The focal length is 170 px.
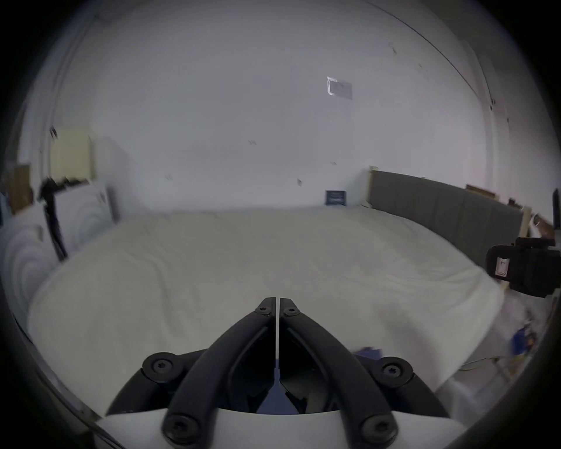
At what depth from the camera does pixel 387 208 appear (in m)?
0.993

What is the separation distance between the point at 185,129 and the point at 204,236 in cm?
83.1

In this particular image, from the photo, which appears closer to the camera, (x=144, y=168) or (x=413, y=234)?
(x=413, y=234)

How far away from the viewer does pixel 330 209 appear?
3.644 ft

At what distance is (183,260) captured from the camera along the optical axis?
1.626 ft

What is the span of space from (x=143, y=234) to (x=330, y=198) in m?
1.277

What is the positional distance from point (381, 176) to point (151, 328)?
4.625 feet

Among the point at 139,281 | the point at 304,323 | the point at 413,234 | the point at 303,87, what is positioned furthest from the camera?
the point at 303,87

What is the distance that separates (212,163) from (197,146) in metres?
0.174

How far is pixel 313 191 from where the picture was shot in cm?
122.5

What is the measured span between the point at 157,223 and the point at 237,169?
63.6 cm

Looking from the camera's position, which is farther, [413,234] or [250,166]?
[250,166]

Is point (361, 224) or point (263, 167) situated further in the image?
point (263, 167)

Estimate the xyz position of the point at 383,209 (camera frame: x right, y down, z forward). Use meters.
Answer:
(0.725, -0.115, 1.028)

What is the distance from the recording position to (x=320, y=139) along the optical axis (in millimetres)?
1096

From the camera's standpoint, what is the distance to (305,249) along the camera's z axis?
1.970 feet

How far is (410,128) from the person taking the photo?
3.703ft

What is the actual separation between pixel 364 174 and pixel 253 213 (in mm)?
959

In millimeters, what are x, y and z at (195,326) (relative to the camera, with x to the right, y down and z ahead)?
(-178, 211, 277)

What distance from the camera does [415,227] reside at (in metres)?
0.700

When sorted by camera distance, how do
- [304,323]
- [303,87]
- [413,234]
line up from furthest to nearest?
[303,87]
[413,234]
[304,323]

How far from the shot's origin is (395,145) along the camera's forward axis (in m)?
1.176

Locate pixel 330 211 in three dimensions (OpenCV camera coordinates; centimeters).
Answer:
(32.8, -9.5, 107.6)
